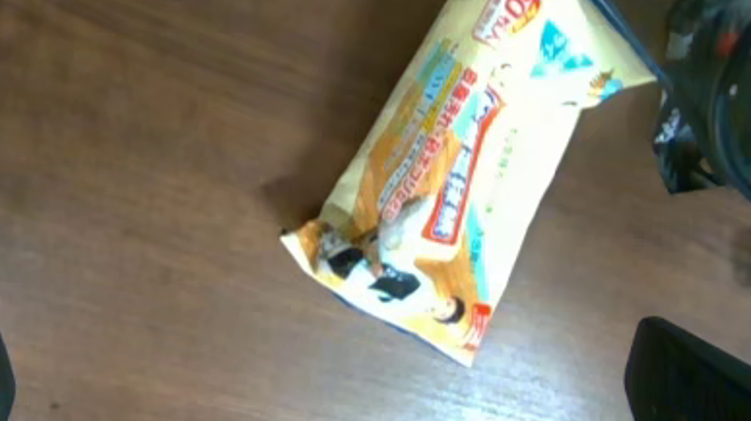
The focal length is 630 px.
Suppose a camera move to centre the packet seen at (526,55) is too small. Which side of centre will the packet seen at (526,55) still be on, right or left?
right

Assuming grippers parked at each side edge of the image and the closer one picks things up, will the left gripper pick up the packet seen at (526,55)?
no

